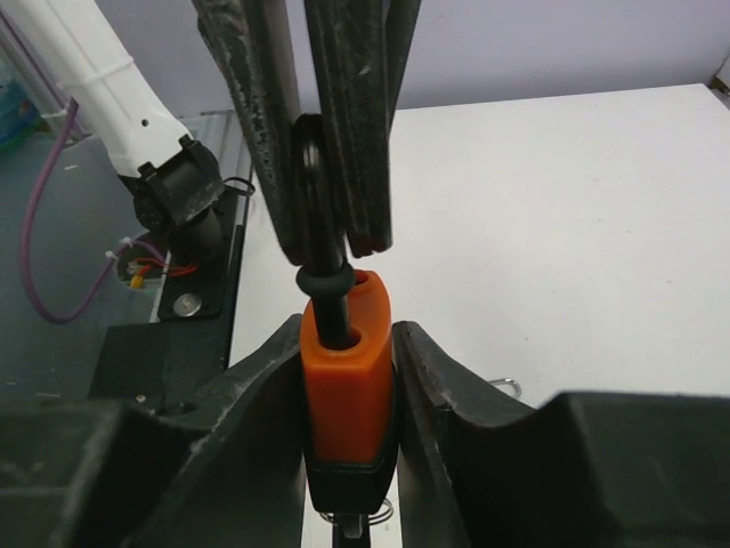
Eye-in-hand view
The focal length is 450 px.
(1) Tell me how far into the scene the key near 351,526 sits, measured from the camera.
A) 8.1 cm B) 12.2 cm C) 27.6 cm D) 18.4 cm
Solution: B
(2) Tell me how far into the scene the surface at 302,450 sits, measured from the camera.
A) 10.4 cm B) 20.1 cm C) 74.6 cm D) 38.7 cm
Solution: A
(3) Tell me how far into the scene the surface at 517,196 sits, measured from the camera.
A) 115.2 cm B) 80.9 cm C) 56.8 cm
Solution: C
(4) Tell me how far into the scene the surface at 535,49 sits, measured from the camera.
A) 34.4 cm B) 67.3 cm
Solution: B
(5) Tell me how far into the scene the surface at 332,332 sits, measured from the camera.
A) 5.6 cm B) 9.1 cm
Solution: B
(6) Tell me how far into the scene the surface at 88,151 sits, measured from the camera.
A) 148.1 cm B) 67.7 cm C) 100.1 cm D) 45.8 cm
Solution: B
